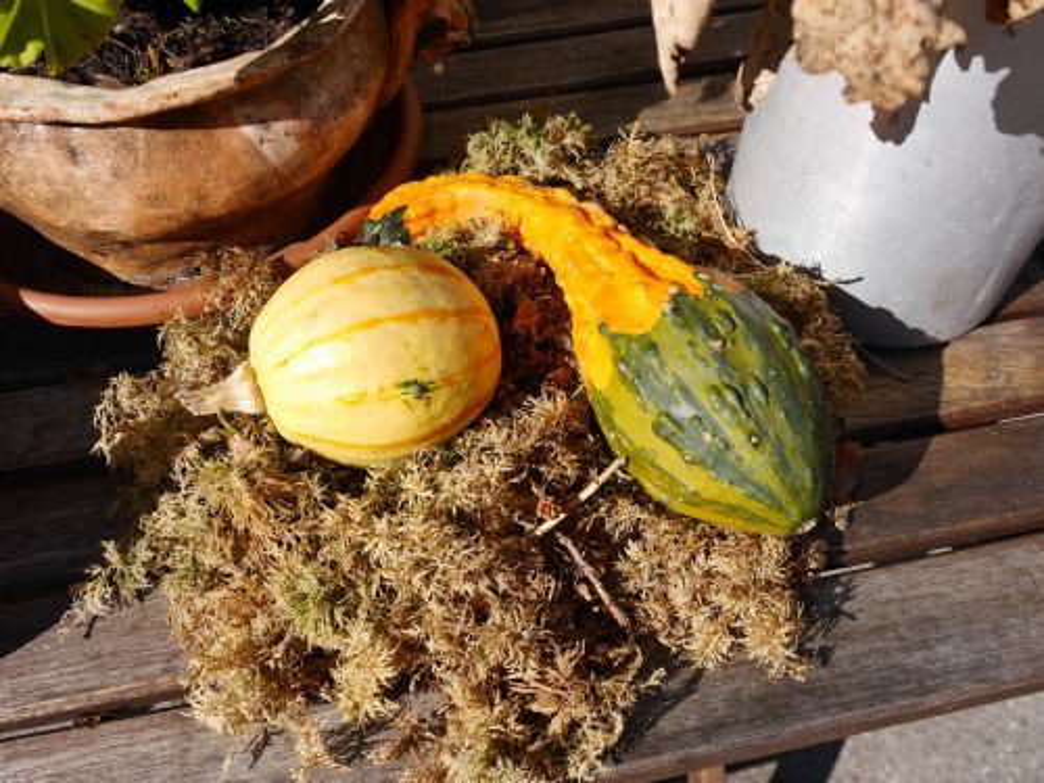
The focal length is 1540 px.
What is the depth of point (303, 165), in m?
0.592
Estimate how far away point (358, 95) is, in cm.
59.4
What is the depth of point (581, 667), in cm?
52.0
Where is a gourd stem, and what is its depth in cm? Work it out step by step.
Position in the image: (226, 395)
Edges: (182, 404), (259, 387)
Apparent size = √((259 − 182)² + (404 − 387)²) = 79 px
Actual size ≈ 2.7 cm
Depth = focal length × actual size ÷ apparent size = 1540 × 2.7 ÷ 79 = 52.6 cm
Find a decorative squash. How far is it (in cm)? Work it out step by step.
Position in the image: (662, 358)
Edges: (462, 174), (821, 504)
Apparent size = √((821 − 462)² + (504 − 174)²) = 488 px
Actual size ≈ 16.6 cm
Depth = focal length × actual size ÷ apparent size = 1540 × 16.6 ÷ 488 = 52.4 cm
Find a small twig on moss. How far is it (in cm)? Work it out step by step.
Position in the image: (594, 581)
Edges: (558, 533), (629, 629)
Apparent size = √((629 − 558)² + (629 − 533)²) = 119 px
Actual size ≈ 4.1 cm
Depth = focal length × actual size ÷ apparent size = 1540 × 4.1 ÷ 119 = 53.1 cm
